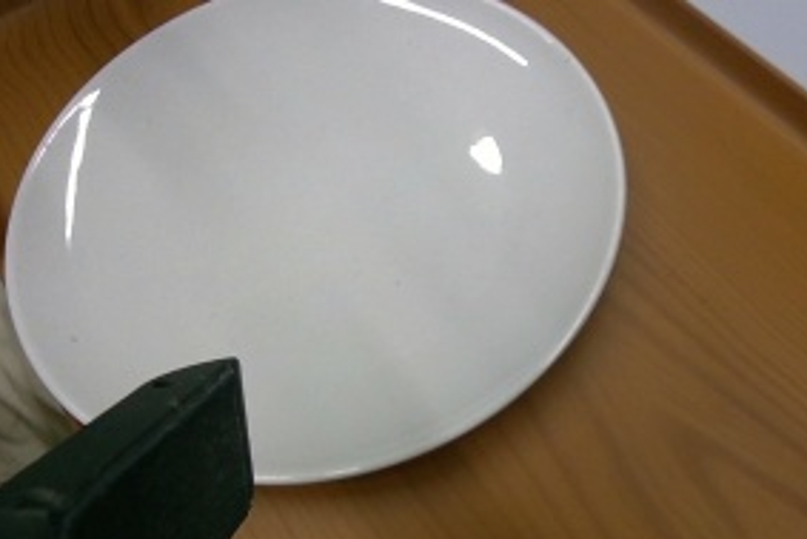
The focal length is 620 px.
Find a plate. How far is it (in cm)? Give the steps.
Pixel: (320, 198)
Opposite edges: (7, 242), (617, 242)
Apparent size = 617 - 7 = 610 px
Physical size ≈ 20.3 cm
Distance from the camera = focal length × physical size / apparent size = 620 × 20.3 / 610 = 20.6 cm
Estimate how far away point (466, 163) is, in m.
0.23
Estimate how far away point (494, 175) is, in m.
0.22
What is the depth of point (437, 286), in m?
0.21
